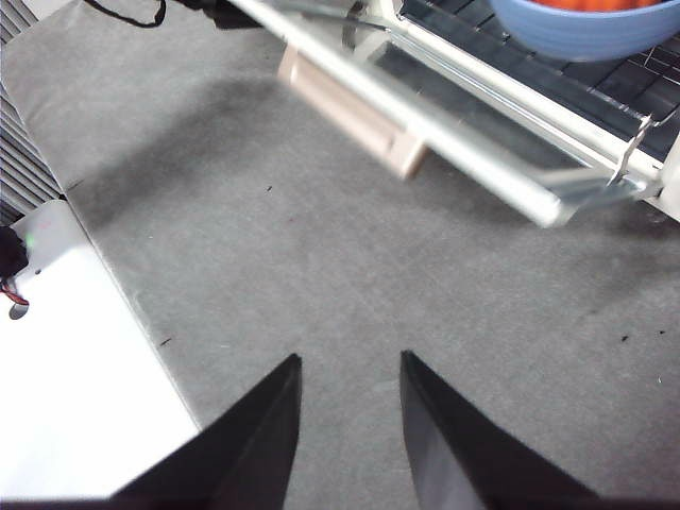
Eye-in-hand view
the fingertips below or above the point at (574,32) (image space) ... Below
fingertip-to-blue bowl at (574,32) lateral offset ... Right by 12.0 cm
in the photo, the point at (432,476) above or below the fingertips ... Below
